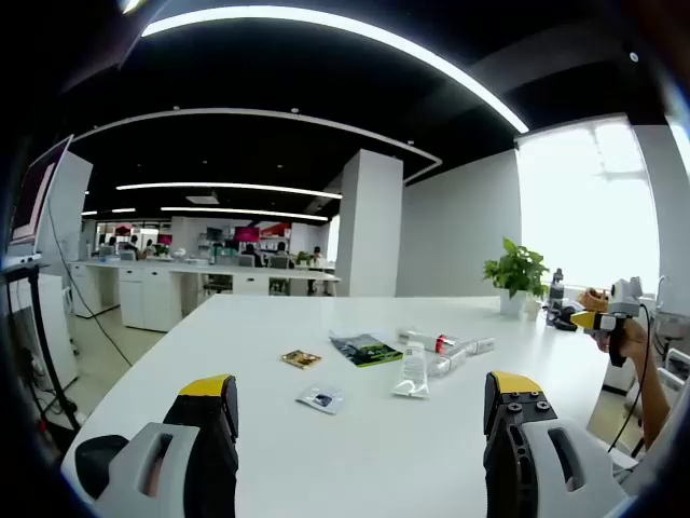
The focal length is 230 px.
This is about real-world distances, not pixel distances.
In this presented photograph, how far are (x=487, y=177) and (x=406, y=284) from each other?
229.2 cm

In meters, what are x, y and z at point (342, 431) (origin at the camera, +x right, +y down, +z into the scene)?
(-0.016, 0.190, 0.226)

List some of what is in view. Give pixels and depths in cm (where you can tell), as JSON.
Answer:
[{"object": "small brown packet", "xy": [301, 358], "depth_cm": 41.8}, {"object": "dark bottle", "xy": [554, 297]}, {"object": "red band", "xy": [440, 344]}, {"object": "dark green packet", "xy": [366, 348], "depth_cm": 50.6}, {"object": "white table", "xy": [378, 453], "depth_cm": 18.9}, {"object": "potted plant", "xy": [520, 270], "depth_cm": 88.4}]

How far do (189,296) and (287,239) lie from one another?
2865 millimetres

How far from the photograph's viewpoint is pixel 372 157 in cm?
303.5

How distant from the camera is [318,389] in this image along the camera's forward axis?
31.7 centimetres

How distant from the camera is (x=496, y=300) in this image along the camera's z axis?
1.457m

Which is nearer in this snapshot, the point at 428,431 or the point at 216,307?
the point at 428,431

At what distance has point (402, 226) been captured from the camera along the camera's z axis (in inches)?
169.68

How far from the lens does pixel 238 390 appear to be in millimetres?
272

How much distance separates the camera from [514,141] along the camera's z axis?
6.604 ft

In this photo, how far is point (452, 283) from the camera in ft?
10.018

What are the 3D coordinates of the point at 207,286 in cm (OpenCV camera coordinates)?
(-203.3, 19.9, 266.6)

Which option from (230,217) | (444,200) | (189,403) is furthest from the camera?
(230,217)

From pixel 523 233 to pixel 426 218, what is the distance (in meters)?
1.835

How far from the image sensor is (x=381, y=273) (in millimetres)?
3103

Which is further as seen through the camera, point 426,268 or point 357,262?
point 426,268

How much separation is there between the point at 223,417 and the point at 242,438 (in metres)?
0.183
